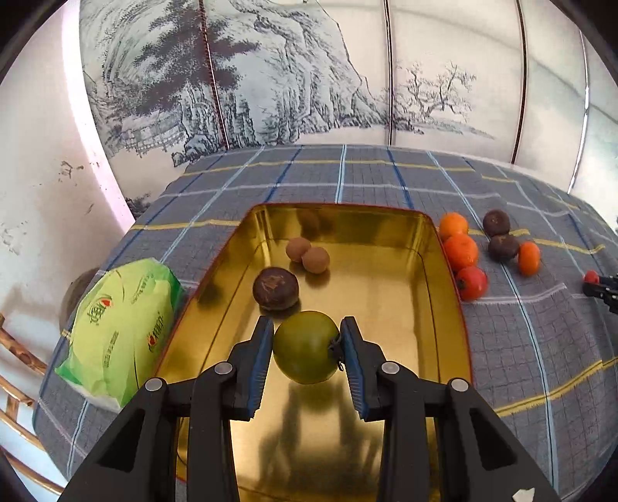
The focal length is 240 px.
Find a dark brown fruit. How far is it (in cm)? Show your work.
Pixel: (275, 289)
Opposite edges: (255, 278), (297, 305)
Size in the image = √((297 − 255)² + (305 − 278)²) = 50 px
Physical size ≈ 4.1 cm
Depth = focal length × physical size ÷ size in the image = 240 × 4.1 ÷ 50 = 19.7 cm
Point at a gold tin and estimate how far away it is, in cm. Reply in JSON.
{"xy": [436, 309], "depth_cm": 16.6}
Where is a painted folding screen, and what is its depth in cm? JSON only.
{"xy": [309, 77], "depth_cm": 49.3}
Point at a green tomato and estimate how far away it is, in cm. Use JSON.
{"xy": [305, 348], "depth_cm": 10.7}
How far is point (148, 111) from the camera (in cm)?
49.6
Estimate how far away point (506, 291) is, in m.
0.181
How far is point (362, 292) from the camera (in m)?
0.202
